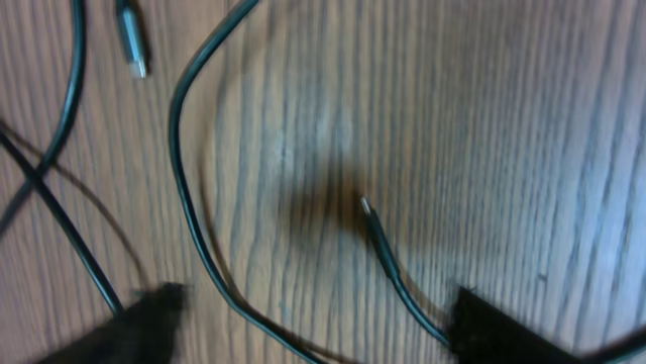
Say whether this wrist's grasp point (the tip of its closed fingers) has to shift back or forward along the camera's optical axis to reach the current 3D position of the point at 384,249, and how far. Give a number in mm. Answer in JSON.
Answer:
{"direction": "forward", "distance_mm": 52}

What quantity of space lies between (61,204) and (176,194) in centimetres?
7.6

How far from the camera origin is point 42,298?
20.1cm

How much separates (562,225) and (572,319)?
0.135 feet

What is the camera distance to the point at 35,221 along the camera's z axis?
19.1 centimetres

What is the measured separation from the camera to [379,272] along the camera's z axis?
15.0 cm

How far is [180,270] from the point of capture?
17.5cm

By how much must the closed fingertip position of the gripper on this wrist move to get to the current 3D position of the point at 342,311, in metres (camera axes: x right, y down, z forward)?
(0.011, 0.029, 0.064)

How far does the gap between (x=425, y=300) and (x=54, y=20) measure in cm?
22.6

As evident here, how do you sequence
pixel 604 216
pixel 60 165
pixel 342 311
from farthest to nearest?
1. pixel 60 165
2. pixel 342 311
3. pixel 604 216

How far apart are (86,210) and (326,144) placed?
0.466 feet

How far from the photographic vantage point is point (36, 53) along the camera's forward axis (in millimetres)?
168

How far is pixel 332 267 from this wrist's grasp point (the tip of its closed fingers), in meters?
0.061

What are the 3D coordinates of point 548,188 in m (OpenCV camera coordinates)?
(0.091, 0.003, 0.129)

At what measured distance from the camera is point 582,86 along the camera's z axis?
12.0 cm

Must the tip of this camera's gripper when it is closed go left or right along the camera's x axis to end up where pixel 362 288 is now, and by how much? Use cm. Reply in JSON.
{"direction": "right", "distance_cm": 2.0}

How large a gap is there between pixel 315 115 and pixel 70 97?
12.8cm

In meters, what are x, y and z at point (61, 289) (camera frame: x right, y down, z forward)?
(-0.157, 0.066, 0.197)

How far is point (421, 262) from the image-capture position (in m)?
0.145

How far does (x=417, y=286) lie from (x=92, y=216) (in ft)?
0.579

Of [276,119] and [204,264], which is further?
[204,264]

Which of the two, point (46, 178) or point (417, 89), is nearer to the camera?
point (417, 89)

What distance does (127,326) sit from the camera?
0.066 m

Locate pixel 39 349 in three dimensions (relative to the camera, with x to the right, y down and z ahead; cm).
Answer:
(-18.2, 10.9, 21.1)

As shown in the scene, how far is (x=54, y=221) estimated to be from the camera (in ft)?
0.617

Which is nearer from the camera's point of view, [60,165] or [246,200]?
[246,200]

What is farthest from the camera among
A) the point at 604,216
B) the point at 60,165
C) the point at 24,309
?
the point at 24,309
